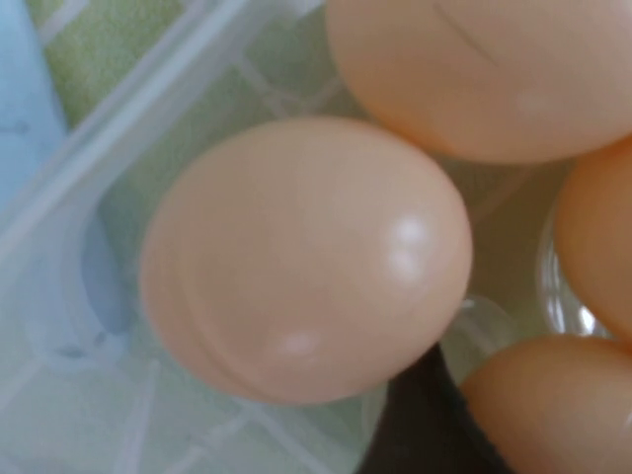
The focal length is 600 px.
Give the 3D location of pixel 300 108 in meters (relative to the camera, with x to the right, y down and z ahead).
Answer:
(-0.003, -0.026, 0.115)

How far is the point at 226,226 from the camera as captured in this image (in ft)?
0.271

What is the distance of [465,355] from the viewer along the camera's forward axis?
13.1 centimetres

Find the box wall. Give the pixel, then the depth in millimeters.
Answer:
(149, 99), 113 millimeters

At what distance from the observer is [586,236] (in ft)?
0.315

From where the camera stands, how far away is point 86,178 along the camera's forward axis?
11.5 cm

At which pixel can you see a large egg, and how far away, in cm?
(307, 257), 8.0 cm

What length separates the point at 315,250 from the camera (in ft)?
0.263

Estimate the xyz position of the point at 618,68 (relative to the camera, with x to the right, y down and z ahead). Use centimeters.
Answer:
(3.9, -2.3, 7.9)

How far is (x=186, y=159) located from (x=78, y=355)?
0.153 ft

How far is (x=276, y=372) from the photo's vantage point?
83 millimetres

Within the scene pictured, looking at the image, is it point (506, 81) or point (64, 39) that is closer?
point (506, 81)

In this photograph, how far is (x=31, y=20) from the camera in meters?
0.108

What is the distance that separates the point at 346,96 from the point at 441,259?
1.75 inches

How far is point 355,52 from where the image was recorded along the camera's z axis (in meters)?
0.087

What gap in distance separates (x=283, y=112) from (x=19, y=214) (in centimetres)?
5.4

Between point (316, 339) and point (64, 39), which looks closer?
point (316, 339)

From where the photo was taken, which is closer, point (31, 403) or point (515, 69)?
point (515, 69)

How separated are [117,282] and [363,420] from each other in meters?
0.062
